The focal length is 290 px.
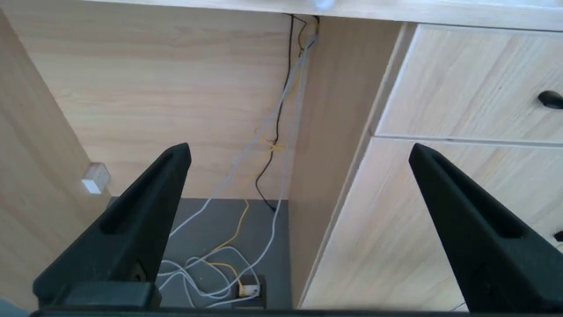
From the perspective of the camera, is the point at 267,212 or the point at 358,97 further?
the point at 267,212

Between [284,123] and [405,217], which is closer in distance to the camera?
[405,217]

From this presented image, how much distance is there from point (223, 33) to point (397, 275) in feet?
2.258

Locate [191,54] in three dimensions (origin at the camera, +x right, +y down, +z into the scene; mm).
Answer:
(-239, -297, 771)

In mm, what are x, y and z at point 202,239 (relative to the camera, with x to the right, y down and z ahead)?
(-295, 257, 1093)

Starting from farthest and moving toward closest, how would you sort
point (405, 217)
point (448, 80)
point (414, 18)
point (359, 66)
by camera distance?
point (405, 217) → point (359, 66) → point (448, 80) → point (414, 18)

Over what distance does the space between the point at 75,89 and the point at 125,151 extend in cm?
24.5

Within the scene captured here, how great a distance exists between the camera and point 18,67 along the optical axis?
0.740 m

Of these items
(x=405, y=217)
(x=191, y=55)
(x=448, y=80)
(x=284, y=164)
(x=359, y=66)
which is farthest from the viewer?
(x=284, y=164)

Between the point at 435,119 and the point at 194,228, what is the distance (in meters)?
0.971

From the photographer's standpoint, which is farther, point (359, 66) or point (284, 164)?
point (284, 164)

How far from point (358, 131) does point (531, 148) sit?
20.8cm

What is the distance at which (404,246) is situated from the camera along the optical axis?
552 mm

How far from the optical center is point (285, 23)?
2.337ft

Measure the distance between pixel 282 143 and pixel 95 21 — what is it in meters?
0.592

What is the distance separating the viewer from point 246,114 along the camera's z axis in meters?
0.908

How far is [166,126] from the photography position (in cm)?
93.8

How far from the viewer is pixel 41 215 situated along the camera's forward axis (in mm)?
827

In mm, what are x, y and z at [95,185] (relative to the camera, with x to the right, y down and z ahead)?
(-636, 55, 1008)

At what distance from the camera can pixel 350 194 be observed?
43.4 cm

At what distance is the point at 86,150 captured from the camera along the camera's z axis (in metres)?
1.008

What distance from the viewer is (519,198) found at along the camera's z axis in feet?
1.472

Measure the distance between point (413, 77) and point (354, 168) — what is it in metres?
0.154
